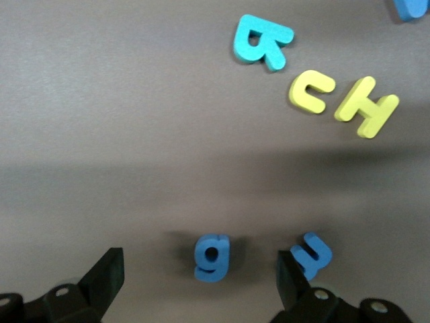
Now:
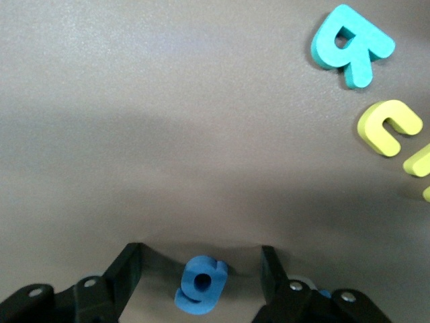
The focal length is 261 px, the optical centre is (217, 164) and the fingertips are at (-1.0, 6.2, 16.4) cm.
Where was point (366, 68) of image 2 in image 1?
[279, 53]
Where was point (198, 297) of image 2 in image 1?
[212, 267]
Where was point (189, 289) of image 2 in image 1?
[203, 263]
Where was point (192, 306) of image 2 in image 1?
[209, 276]
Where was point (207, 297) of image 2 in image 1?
[219, 265]
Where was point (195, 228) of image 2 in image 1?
[194, 214]
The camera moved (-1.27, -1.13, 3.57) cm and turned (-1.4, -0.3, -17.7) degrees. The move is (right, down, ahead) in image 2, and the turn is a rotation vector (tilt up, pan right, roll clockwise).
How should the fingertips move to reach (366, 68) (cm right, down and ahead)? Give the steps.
Same point in image 1: (279, 53)
Lens distortion: small
Corrected for the turn = (279, 53) rotated by (1.4, 0.3, 17.7) degrees = (313, 70)
Parallax in x = 313 - 366 = -53 px
Pixels from centre = 313 - 217 = 96 px
Depth = (focal length × move right - pixels from centre × move ahead) / parallax = (261 × (-1.27) - 96 × 3.57) / (-53) = (-331.47 - 342.72) / (-53) = -674.19 / (-53) = 12.7 cm
Right of the camera ≈ 7.4 cm
Down from the camera ≈ -4.7 cm
Offset = (right, down, depth) - fingertips = (7.4, -4.7, 12.7) - (-1.0, 6.2, 16.4) = (8.4, -10.9, -3.7) cm
Between the fingers? no
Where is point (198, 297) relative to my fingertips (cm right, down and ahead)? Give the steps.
Same point in image 1: (212, 267)
Lens distortion: small
Corrected for the turn = (212, 267) rotated by (1.4, 0.3, 17.7) degrees = (184, 254)
Parallax in y = 254 - 297 = -43 px
Pixels from centre = 254 - 164 = 90 px
Depth = (focal length × move down - pixels from centre × move ahead) / parallax = (261 × (-1.13) - 90 × 3.57) / (-43) = (-294.93 - 321.3) / (-43) = -616.23 / (-43) = 14.3 cm
Right of the camera = (x - centre x) × depth / focal length = (198 - 217) × 14.3 / 261 = -1.0 cm
Down from the camera = (y - centre y) × depth / focal length = (297 - 164) × 14.3 / 261 = 7.3 cm
Offset = (right, down, depth) - fingertips = (-1.0, 7.3, 14.3) - (-1.0, 6.2, 16.4) = (0.0, 1.1, -2.1) cm
Between the fingers? yes
